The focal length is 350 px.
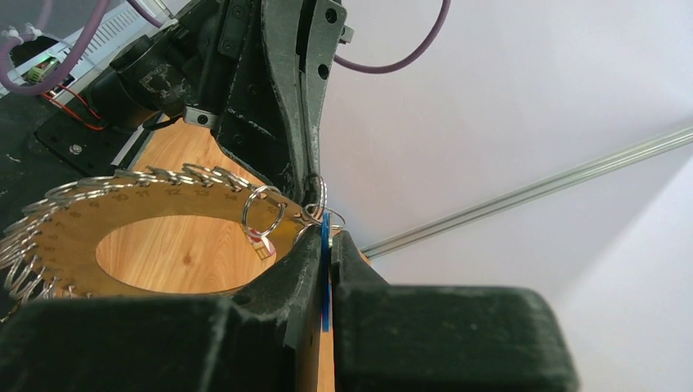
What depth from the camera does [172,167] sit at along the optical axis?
0.497m

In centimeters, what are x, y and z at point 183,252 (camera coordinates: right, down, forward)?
(-20.7, 7.6, 45.3)

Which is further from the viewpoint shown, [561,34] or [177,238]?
[561,34]

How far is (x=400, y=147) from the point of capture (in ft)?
2.765

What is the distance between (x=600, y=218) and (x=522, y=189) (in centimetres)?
18.7

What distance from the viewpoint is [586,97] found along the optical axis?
76.8 cm

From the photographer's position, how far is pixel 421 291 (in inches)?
1.36

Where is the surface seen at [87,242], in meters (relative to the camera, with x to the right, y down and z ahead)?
(-0.107, 0.021, 0.145)

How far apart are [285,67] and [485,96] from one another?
0.687m

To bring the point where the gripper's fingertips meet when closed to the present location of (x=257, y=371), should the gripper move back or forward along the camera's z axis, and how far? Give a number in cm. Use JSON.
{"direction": "back", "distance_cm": 10.3}

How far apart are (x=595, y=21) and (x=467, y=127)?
30.1 centimetres

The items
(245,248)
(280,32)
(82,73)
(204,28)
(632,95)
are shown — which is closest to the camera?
(280,32)

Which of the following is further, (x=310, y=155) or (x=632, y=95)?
(x=632, y=95)

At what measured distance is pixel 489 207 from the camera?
0.968 meters

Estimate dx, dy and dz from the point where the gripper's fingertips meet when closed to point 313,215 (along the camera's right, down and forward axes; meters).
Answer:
(-0.007, -0.008, 0.010)

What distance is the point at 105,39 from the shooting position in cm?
47.3

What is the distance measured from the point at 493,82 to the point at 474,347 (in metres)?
0.810

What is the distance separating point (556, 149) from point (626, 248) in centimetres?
26.7

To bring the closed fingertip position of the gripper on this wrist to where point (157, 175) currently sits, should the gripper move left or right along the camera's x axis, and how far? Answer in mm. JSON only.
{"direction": "left", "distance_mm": 62}

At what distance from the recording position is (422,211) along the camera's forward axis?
3.259ft

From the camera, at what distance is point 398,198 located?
95.4 cm

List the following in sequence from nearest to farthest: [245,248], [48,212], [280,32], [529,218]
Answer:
1. [48,212]
2. [280,32]
3. [245,248]
4. [529,218]

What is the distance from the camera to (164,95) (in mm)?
364

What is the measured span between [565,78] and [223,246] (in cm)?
75.8

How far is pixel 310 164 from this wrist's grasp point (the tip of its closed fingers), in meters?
0.039

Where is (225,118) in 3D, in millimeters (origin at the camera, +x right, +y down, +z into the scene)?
(-67, -43, 199)
